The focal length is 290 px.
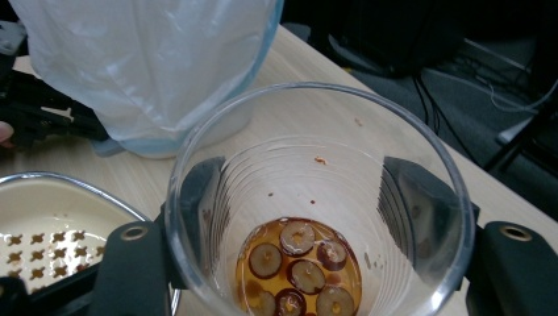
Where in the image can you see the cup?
(309, 152)

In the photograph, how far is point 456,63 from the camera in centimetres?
191.5

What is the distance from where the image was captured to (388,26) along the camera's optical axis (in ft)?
5.186

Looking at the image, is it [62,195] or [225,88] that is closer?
[62,195]

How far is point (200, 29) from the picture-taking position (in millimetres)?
220

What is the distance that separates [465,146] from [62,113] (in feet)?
5.150

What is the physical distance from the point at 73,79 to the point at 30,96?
0.087 m

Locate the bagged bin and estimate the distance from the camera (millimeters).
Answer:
(145, 59), 230 millimeters

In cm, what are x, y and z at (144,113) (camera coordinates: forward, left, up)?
(26.2, 12.3, 4.1)

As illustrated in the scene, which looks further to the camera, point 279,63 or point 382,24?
point 382,24

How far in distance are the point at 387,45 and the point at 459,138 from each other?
662 mm

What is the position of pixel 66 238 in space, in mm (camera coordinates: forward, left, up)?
(167, 125, -47)

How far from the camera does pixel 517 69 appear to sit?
6.103ft

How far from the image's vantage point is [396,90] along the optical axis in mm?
1650

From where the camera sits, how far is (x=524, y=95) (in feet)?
5.670

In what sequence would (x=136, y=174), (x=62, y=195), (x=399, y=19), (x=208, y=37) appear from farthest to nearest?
(x=399, y=19) > (x=136, y=174) > (x=208, y=37) > (x=62, y=195)

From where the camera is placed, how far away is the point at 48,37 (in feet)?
0.733

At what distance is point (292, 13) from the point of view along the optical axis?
162.8 centimetres

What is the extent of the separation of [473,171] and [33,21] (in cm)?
49.6
